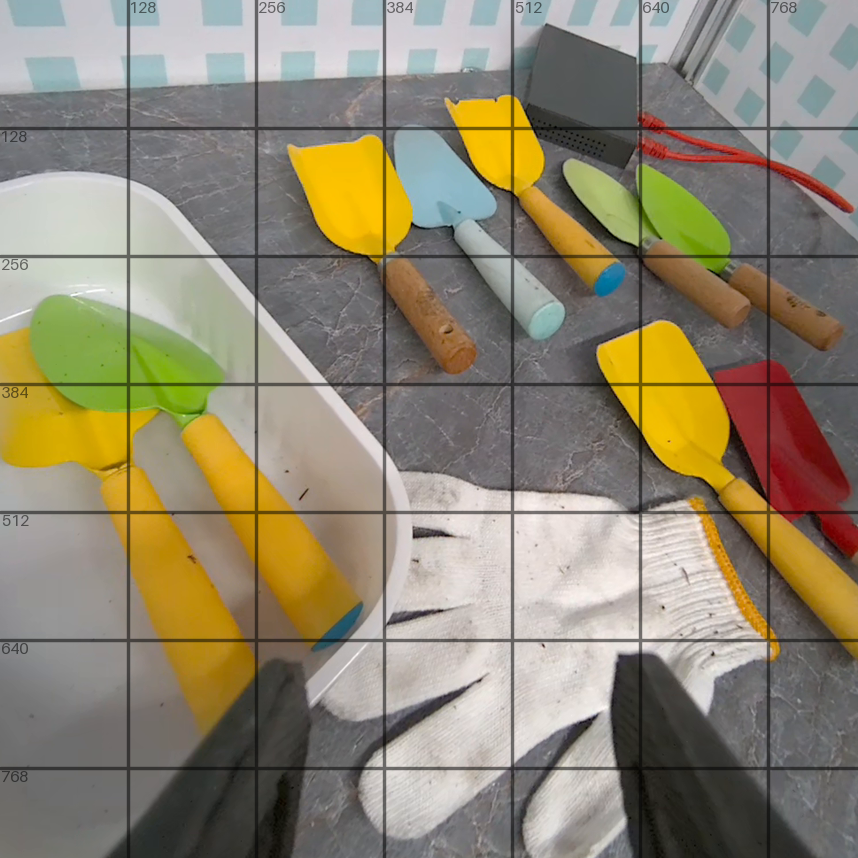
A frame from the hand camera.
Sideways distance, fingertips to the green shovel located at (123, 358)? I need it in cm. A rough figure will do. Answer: 14 cm left
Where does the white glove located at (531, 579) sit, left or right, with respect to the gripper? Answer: right
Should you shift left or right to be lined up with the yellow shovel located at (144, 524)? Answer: left
